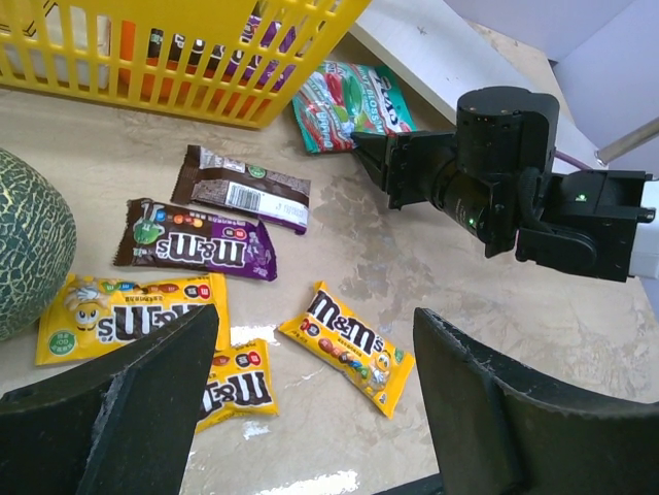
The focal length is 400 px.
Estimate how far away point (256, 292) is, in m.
0.361
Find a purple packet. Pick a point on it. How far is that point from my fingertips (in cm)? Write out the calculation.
Where the fingertips would meet: at (313, 317), depth ≈ 14.8 cm
Purple packet: at (166, 236), depth ≈ 32.5 cm
Forward = object depth - fingertip depth = 32.5 - 14.8 = 17.7 cm
Right of the fingertips ≈ -13.0 cm
Down from the fingertips ≈ -3.6 cm
Distance = sqrt(forward^2 + right^2 + down^2) = sqrt(17.7^2 + (-13.0)^2 + (-3.6)^2) = 22.3 cm
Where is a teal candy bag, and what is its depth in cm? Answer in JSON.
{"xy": [346, 98], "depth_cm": 46.5}
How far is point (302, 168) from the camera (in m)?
0.436
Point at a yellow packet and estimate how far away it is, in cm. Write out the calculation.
Pixel: (331, 330)
Opposite edges: (337, 369), (370, 328)
Apparent size = sqrt((370 - 337)^2 + (369 - 328)^2) = 53 px
Actual size ≈ 4.9 cm
Distance = focal length * actual size / apparent size = 400 * 4.9 / 53 = 37.0 cm
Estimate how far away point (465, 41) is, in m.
0.575
